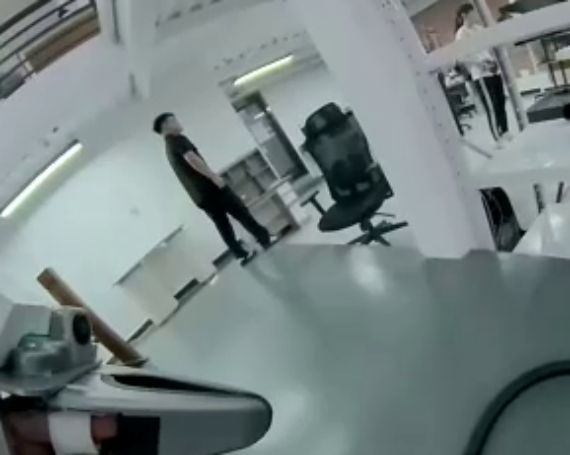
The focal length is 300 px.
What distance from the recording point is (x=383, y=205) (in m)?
2.392

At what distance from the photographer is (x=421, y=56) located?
2.900 feet

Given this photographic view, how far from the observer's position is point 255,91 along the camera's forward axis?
552.5cm

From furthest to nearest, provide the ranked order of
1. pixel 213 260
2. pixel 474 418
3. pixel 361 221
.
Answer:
1. pixel 213 260
2. pixel 361 221
3. pixel 474 418

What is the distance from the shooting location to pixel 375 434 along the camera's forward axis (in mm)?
620

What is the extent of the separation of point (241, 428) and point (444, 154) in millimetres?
1086

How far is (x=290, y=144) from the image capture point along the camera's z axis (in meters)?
5.647

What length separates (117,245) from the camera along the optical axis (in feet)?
12.063

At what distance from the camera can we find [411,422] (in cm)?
58.4

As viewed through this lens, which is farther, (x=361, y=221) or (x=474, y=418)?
(x=361, y=221)

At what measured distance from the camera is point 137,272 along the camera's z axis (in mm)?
3509

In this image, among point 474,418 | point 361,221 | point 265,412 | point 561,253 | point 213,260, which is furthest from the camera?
point 213,260

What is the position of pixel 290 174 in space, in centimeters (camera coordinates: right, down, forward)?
(9.2, -95.2, 560.4)

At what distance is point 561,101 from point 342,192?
1.633 metres

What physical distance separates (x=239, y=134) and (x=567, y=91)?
3.995 metres

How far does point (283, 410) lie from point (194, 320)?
1913 mm

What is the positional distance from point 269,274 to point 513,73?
2.005 m

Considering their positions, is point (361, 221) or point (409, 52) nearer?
point (409, 52)

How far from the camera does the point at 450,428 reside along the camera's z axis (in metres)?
0.503

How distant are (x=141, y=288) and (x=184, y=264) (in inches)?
24.76

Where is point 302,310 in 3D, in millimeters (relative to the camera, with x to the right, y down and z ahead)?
(81, 417, 1500)

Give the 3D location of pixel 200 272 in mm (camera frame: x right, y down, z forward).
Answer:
(-1116, 555, 3993)

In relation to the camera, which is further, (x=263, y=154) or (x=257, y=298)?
(x=263, y=154)
